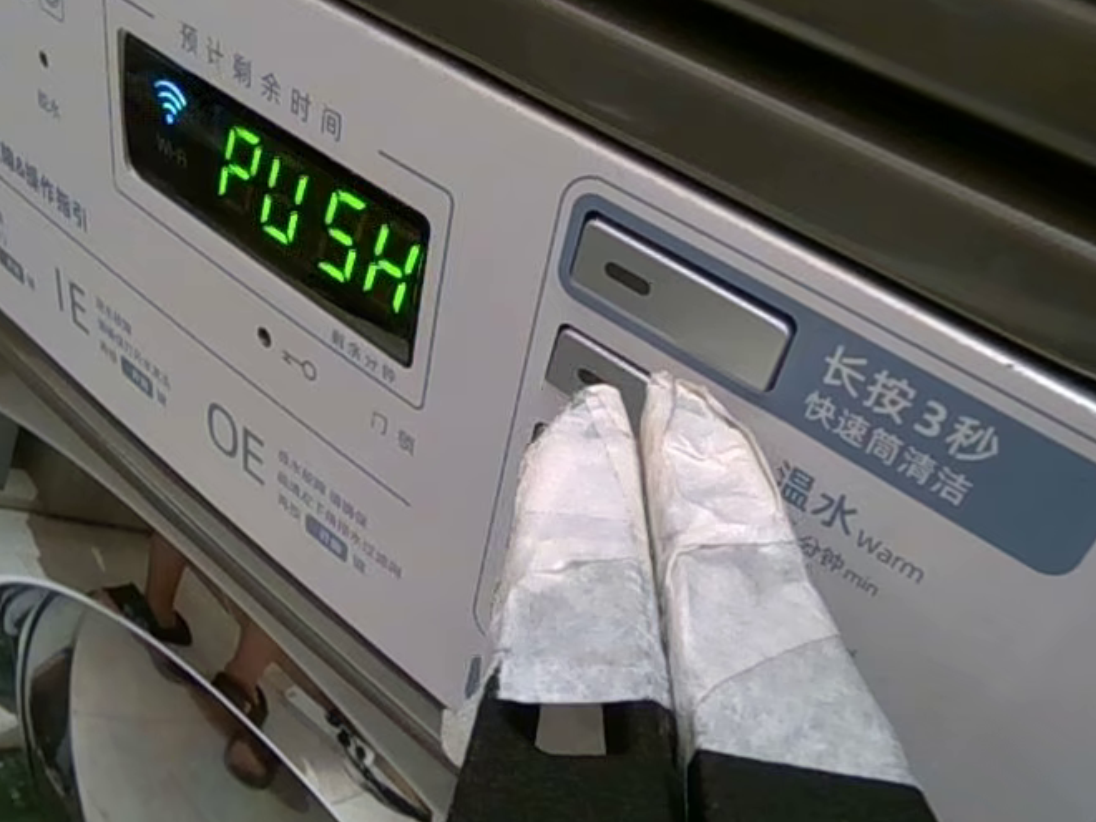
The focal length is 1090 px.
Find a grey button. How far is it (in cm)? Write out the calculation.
Location: (701, 313)
Opposite edges: (576, 250), (781, 360)
Size in the image = √((781 − 576)² + (360 − 250)²) = 233 px
Real size ≈ 2.7 cm
Distance = focal length × real size ÷ size in the image = 1090 × 2.7 ÷ 233 = 12.6 cm
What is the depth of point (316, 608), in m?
0.198
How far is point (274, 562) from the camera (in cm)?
20.2
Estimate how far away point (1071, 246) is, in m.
0.103
